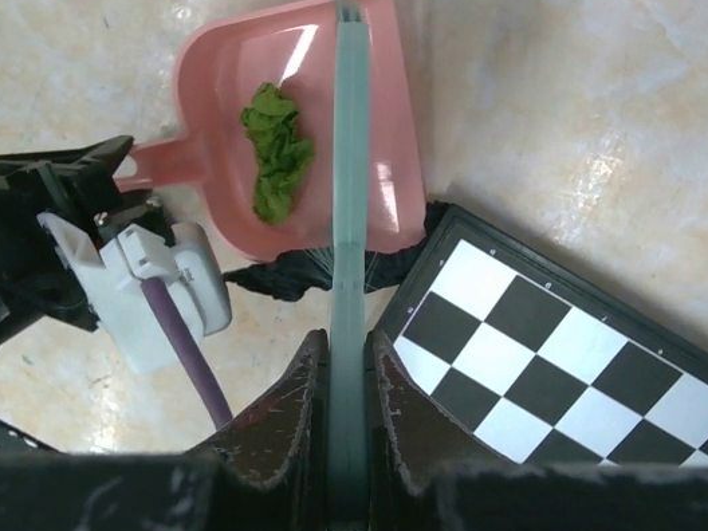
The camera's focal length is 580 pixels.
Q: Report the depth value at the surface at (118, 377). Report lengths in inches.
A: 18.0 inches.
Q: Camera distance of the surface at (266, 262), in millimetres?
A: 361 millimetres.
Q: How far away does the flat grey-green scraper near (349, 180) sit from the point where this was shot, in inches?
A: 6.1 inches.
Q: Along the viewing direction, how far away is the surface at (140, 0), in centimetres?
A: 34.5 centimetres.
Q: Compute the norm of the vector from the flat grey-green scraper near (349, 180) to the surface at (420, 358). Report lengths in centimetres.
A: 21.6 centimetres.
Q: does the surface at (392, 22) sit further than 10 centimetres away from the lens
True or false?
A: True.
